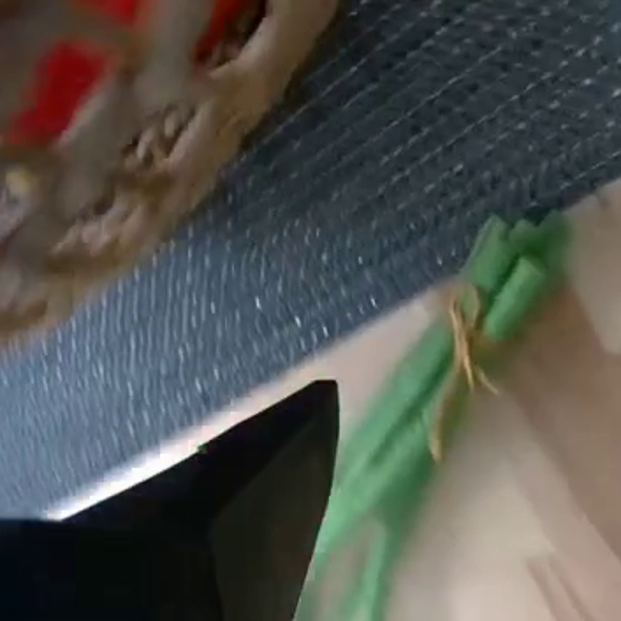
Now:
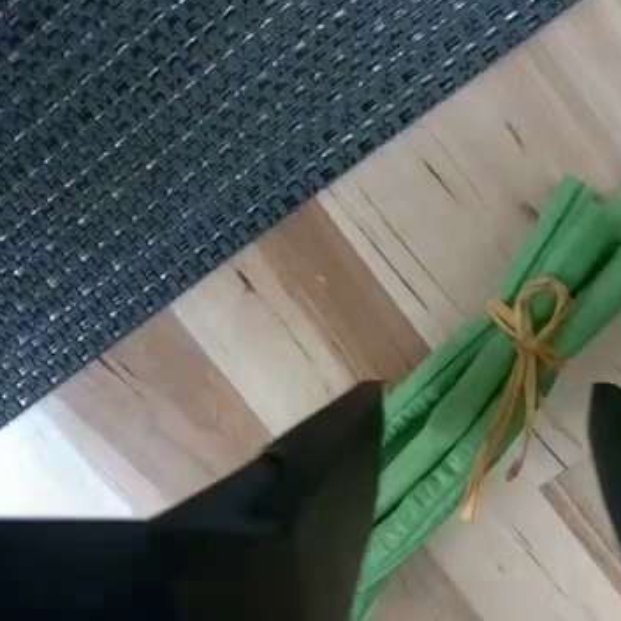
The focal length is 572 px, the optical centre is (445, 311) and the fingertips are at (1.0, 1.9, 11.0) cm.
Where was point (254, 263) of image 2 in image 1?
[618, 190]
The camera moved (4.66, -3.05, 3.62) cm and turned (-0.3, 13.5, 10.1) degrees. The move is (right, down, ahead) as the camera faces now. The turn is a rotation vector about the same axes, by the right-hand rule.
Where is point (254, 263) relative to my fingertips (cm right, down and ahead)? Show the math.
Same point in image 1: (618, 190)
Lens distortion: small
Corrected for the turn = (618, 190) rotated by (0.3, -13.5, -10.1) degrees = (456, 176)
Parallax in x = 456 - 254 = 202 px
Pixels from centre = 456 - 445 = 11 px
Depth = (focal length * move right - pixels from centre * move ahead) / parallax = (572 * 4.66 - 11 * 3.62) / 202 = (2665.52 - 39.82) / 202 = 2625.7 / 202 = 13.0 cm
Right of the camera = (x - centre x) * depth / focal length = (254 - 445) * 13.0 / 572 = -4.3 cm
Down from the camera = (y - centre y) * depth / focal length = (263 - 311) * 13.0 / 572 = -1.1 cm
From the fingertips = (right, down, depth) - fingertips = (-4.3, -1.1, 13.0) - (1.0, 1.9, 11.0) = (-5.3, -3.0, 2.0) cm
Between the fingers? no
